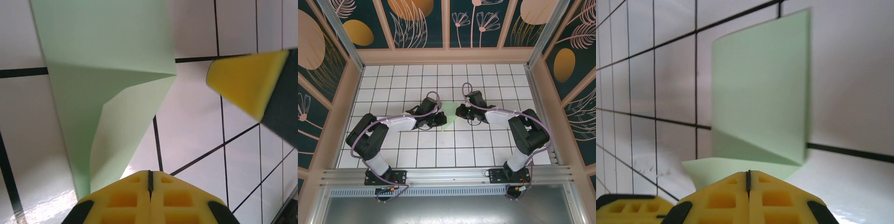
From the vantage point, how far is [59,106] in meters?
0.107

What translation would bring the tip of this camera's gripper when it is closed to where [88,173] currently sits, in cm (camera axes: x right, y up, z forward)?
(-4.0, -0.6, 2.7)

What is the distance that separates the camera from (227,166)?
227 mm

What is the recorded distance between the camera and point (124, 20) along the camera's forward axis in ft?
0.422

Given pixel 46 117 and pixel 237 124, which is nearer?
pixel 46 117

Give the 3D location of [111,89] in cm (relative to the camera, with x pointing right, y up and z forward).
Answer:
(-2.5, 1.7, 12.7)

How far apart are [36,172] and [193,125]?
136mm

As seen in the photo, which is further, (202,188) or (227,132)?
(227,132)

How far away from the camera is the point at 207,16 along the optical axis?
7.29 inches

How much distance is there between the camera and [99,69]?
12.0 cm

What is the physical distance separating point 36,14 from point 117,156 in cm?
9.8

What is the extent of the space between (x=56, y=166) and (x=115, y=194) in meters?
0.056

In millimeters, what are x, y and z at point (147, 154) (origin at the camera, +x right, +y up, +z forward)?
(-1, -34, 149)

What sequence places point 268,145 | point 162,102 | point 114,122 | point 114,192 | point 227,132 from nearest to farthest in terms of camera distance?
point 114,192
point 114,122
point 162,102
point 227,132
point 268,145

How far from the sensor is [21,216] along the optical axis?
0.099 metres

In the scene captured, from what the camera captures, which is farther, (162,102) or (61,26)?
(162,102)

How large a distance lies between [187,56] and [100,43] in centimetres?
8.6

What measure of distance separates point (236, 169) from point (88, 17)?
0.790ft

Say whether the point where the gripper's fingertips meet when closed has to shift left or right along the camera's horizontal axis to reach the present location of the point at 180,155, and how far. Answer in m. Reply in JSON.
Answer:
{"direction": "right", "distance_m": 0.028}

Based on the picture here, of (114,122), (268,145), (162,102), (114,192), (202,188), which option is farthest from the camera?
(268,145)

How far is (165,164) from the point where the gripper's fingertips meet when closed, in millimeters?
71

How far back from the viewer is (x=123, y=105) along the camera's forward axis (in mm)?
133

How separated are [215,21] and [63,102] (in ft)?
0.579

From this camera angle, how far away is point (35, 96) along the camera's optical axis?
99 millimetres

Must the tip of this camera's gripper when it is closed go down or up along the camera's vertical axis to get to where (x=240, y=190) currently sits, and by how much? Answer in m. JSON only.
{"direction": "down", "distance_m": 0.072}

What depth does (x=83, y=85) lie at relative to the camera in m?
0.115

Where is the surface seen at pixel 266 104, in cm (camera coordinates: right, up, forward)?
(5.8, 0.4, 8.9)
